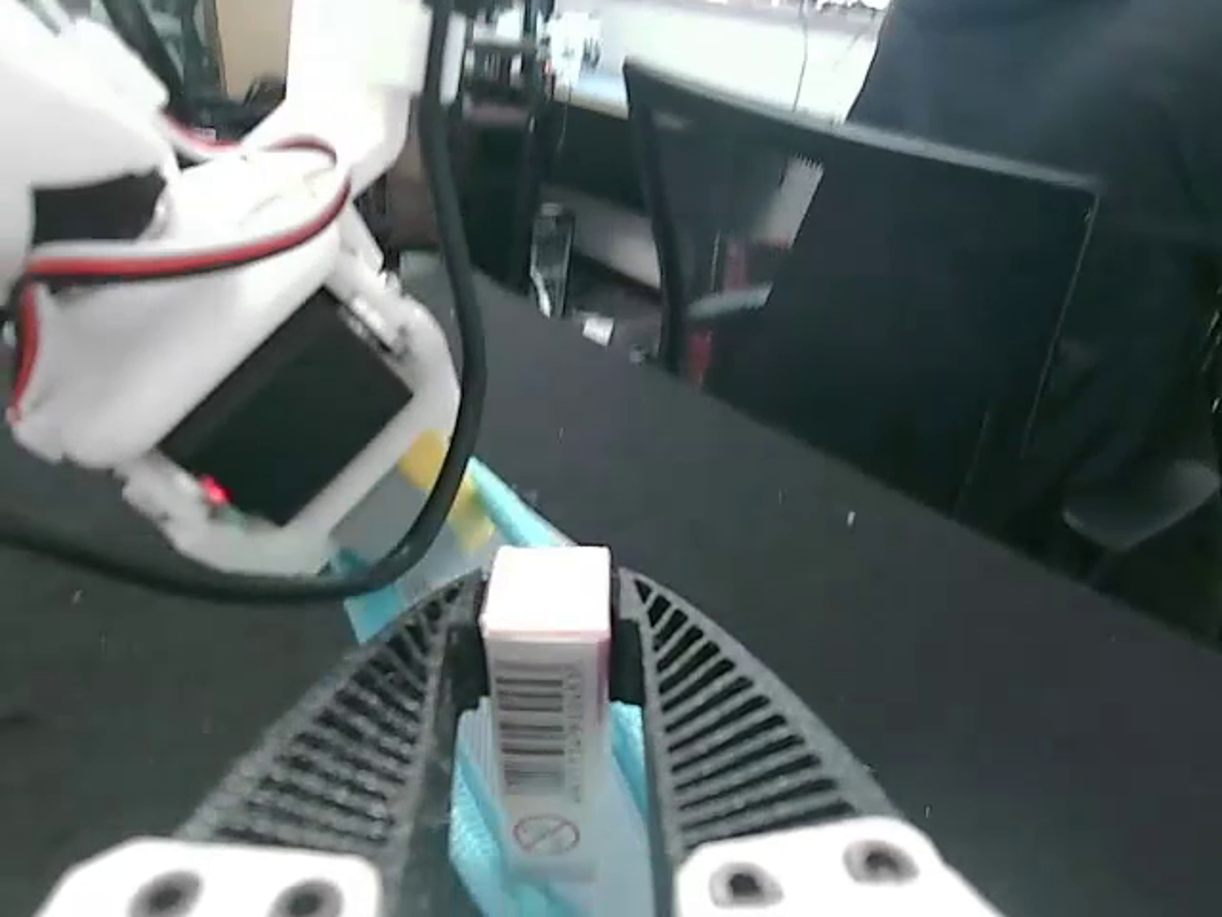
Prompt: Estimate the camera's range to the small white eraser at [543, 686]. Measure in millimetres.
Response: 125

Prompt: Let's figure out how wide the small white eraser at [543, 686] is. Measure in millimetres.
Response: 17

